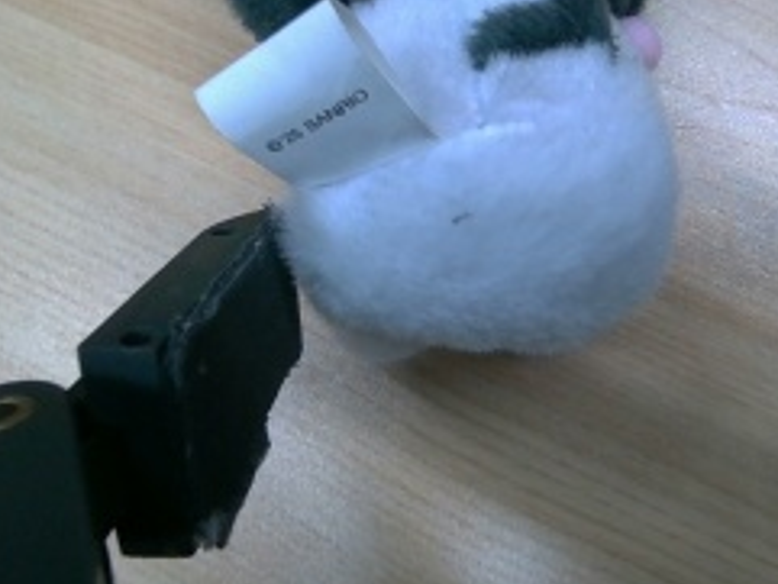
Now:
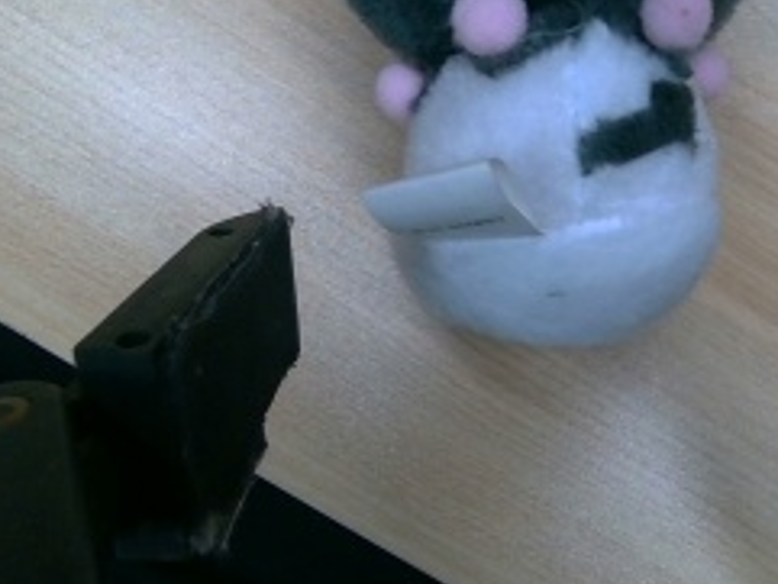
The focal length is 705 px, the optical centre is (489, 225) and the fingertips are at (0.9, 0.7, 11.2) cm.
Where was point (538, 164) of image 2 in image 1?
[419, 60]
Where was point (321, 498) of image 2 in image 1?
out of view
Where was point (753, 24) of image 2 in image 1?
[690, 31]
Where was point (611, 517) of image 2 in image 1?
out of view
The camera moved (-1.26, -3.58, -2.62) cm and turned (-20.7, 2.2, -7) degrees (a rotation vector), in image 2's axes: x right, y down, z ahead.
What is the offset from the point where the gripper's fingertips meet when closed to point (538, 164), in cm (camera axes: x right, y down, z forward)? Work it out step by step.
In image 1: (419, 60)
Lens distortion: small
Without the rotation = (419, 60) rotated by (20.7, -2.2, 7) degrees = (419, -260)
Shift in y = -260 - 164 = -424 px
Pixels from centre = -260 - 225 = -485 px
Depth = (focal length × move down - pixels from centre × move ahead) / shift = (705 × (-3.58) - (-485) × (-2.62)) / (-424) = (-2523.9 - 1270.7) / (-424) = -3794.6 / (-424) = 8.9 cm
Right of the camera = (x - centre x) × depth / focal length = (538 - 489) × 8.9 / 705 = 0.6 cm
Down from the camera = (y - centre y) × depth / focal length = (164 - 225) × 8.9 / 705 = -0.8 cm
Offset = (right, down, depth) - fingertips = (0.6, -0.8, 8.9) - (0.9, 0.7, 11.2) = (-0.3, -1.5, -2.3) cm
Between the fingers? no
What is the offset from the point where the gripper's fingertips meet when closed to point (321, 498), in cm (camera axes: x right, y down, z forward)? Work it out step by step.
In image 1: out of view, so can't triangulate
Depth ≈ 16.0 cm
Right of the camera = (x - centre x) × depth / focal length = (321 - 489) × 16.0 / 705 = -3.8 cm
Down from the camera = (y - centre y) × depth / focal length = (498 - 225) × 16.0 / 705 = 6.2 cm
Offset = (right, down, depth) - fingertips = (-3.8, 6.2, 16.0) - (0.9, 0.7, 11.2) = (-4.7, 5.5, 4.8) cm
Between the fingers? no
